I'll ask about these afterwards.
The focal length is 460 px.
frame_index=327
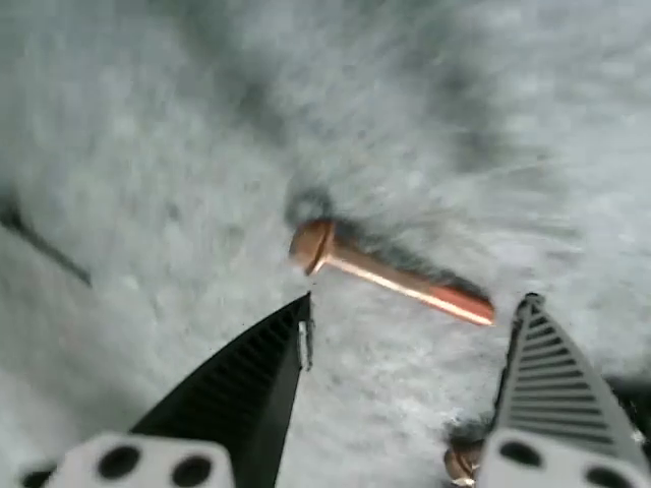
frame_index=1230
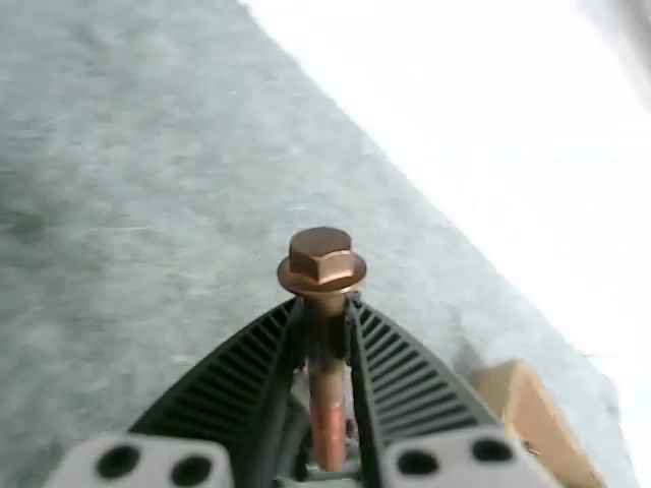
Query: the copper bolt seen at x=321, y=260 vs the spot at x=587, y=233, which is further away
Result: spot at x=587, y=233
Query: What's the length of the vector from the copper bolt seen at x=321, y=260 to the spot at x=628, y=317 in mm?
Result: 650
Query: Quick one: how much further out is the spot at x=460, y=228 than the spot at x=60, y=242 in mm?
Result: 343
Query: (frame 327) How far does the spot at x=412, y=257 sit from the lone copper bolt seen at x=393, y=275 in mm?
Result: 10
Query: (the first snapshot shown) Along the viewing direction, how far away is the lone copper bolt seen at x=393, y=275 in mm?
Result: 177
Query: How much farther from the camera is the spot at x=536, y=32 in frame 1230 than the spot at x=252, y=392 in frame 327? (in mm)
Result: 292
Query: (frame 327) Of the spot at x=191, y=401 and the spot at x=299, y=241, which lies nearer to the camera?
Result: spot at x=191, y=401
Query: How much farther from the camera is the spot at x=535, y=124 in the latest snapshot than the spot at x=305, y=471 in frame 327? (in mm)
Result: 198
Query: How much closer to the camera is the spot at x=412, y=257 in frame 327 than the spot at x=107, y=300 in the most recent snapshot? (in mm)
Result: 28
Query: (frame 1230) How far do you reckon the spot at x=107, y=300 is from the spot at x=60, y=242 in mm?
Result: 31
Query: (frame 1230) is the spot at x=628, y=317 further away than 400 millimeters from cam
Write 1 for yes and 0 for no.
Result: 1
